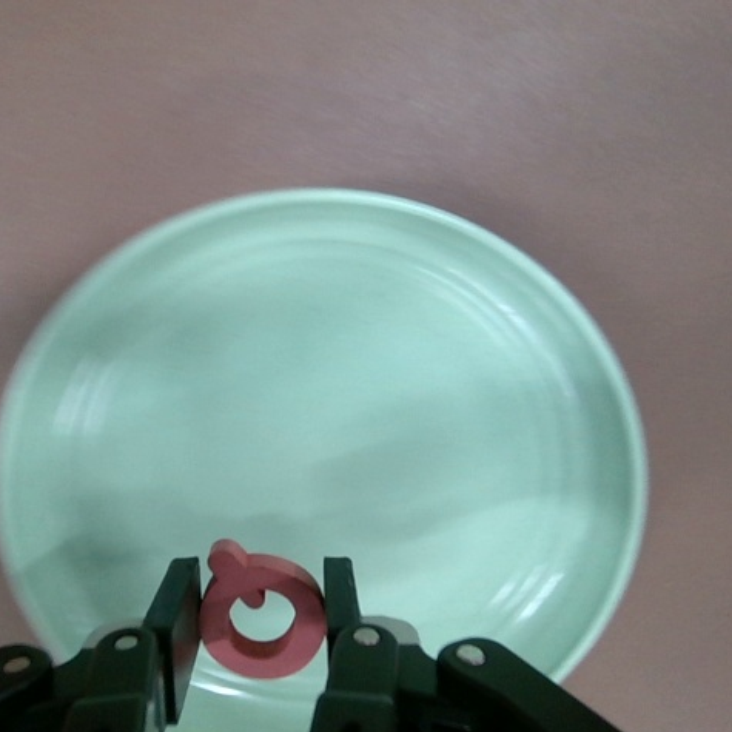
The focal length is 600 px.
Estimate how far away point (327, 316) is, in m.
0.19
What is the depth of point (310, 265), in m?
0.18
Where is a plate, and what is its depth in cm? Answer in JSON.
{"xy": [307, 376], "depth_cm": 19.2}
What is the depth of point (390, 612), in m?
0.21
